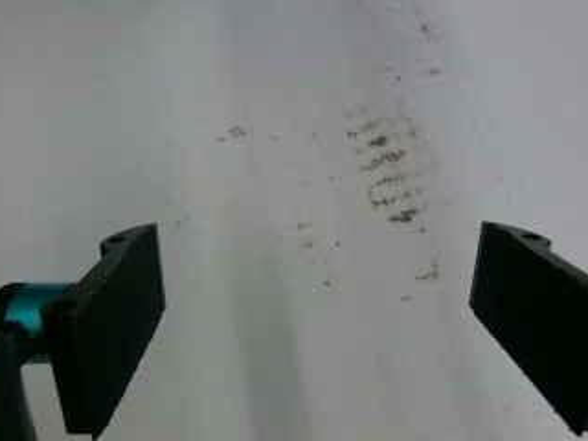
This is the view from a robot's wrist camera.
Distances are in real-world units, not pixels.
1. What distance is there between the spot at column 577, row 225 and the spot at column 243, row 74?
~20.7 centimetres
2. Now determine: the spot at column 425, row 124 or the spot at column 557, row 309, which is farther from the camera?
the spot at column 425, row 124
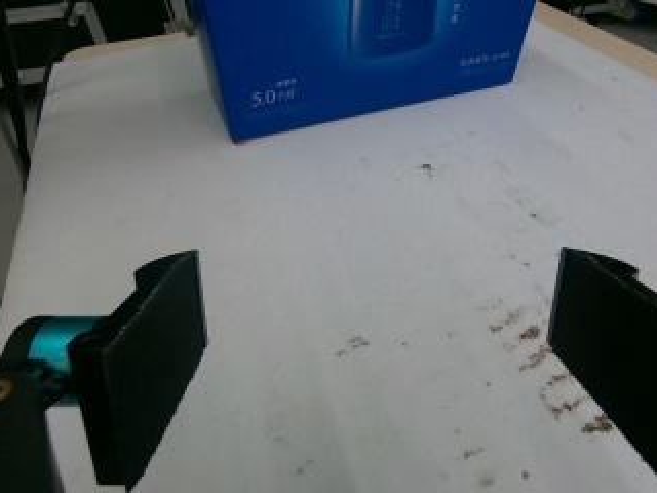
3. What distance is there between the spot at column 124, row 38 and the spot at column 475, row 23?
~173.3 centimetres
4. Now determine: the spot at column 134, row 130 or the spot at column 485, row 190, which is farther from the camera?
the spot at column 134, row 130
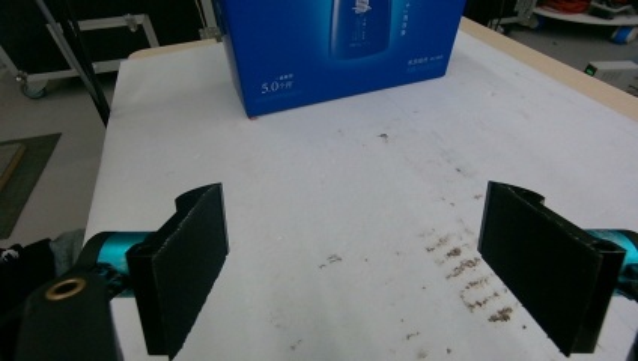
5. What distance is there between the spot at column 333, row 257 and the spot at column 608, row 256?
~16.8 centimetres
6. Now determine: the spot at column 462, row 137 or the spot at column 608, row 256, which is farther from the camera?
the spot at column 462, row 137
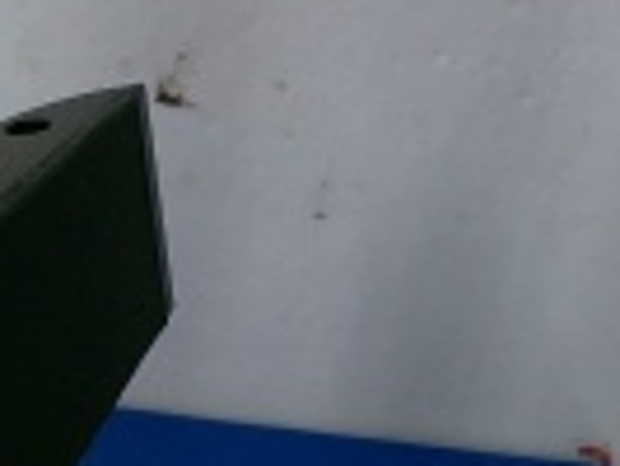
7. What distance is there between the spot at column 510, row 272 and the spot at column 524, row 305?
~0.9 centimetres
